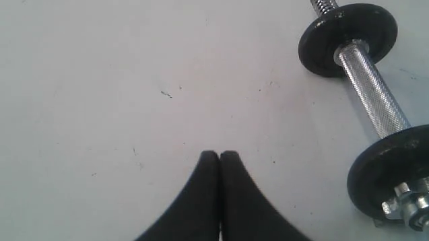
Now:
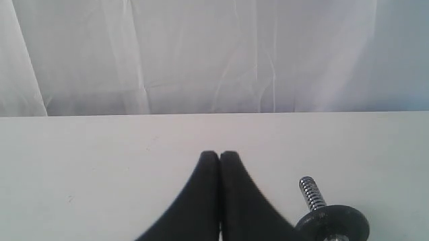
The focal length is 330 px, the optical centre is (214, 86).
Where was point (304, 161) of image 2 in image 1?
out of view
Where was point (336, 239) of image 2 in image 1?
[353, 46]
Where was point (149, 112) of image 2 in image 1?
out of view
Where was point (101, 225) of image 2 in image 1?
[60, 28]
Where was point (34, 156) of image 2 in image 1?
out of view
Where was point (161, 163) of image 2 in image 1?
out of view
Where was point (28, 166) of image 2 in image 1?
out of view
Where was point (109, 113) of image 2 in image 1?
out of view
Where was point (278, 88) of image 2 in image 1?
out of view
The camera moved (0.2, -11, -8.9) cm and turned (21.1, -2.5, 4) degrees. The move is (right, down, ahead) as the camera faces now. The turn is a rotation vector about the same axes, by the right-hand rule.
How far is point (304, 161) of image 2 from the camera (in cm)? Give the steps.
In image 1: out of view, so can't triangulate
Depth by eye ≈ 61.3 cm
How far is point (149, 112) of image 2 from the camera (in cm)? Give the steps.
In image 1: out of view, so can't triangulate
Depth by eye ≈ 85.3 cm
